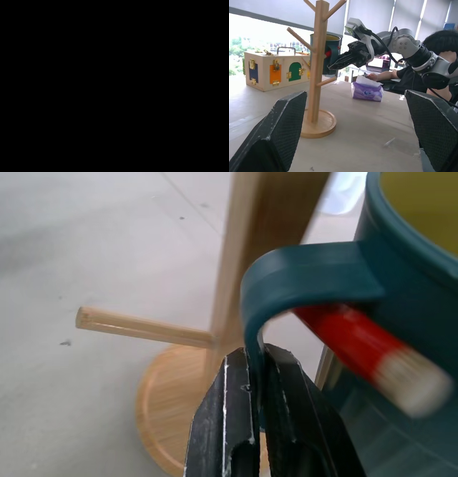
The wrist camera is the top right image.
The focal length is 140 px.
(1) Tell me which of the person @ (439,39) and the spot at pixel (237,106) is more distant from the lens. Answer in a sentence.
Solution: Between the person @ (439,39) and the spot at pixel (237,106), the more distant from the lens is the person @ (439,39).
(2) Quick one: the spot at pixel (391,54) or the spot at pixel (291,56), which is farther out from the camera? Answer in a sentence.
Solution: In this photo, of the spot at pixel (291,56) and the spot at pixel (391,54), the more distant one is the spot at pixel (291,56).
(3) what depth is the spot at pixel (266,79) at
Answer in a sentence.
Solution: In camera coordinates, the spot at pixel (266,79) has a depth of 0.527 m.
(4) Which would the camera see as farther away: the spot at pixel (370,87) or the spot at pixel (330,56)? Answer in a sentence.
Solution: Comparing the spot at pixel (370,87) with the spot at pixel (330,56), the object at greater depth is the spot at pixel (370,87).
